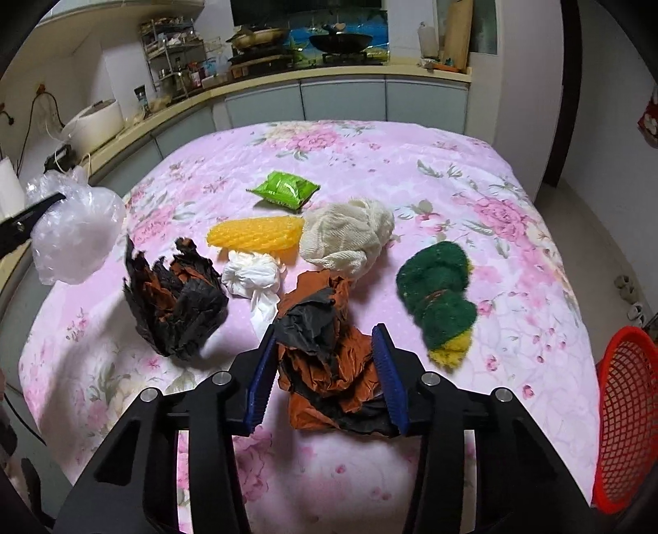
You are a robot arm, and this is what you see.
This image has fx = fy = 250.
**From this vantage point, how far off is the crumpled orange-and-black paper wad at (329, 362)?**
roughly 9.5 cm

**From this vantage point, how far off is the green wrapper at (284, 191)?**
roughly 23.8 cm

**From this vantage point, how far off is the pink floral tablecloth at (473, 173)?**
roughly 27.0 cm

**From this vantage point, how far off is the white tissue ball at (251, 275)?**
roughly 16.6 cm

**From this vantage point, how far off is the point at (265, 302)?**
roughly 17.3 cm

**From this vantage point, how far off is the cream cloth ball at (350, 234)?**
roughly 14.8 cm

